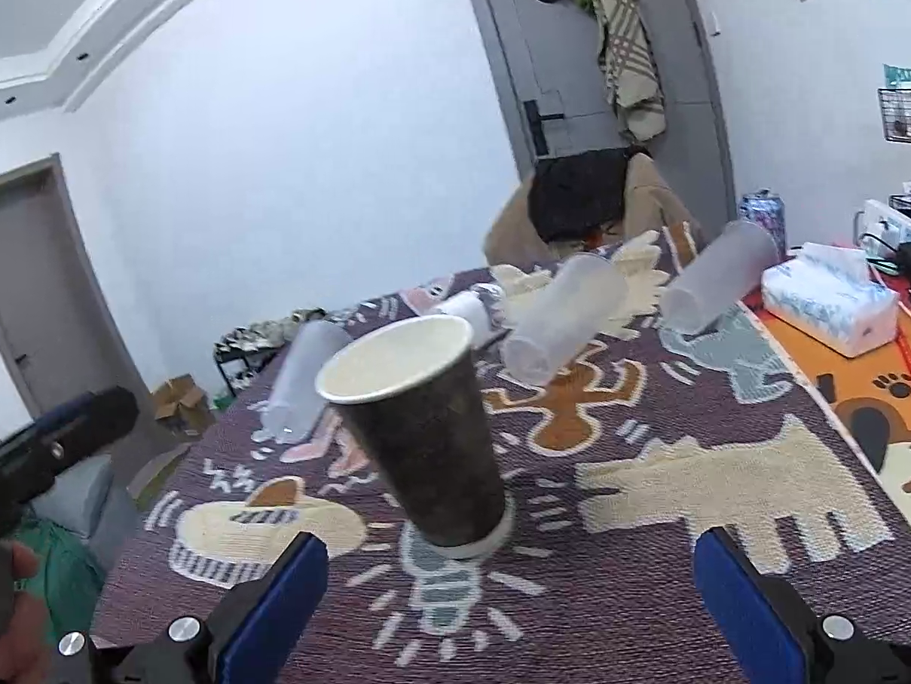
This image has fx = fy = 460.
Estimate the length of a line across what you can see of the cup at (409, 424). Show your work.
True span ≈ 13.9 cm
Opposite edges: (387, 326), (437, 547)
Span in the image = sqrt((437 - 387)^2 + (547 - 326)^2) = 227 px
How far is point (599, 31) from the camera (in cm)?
130.6
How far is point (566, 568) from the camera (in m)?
0.26
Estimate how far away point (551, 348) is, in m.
0.42
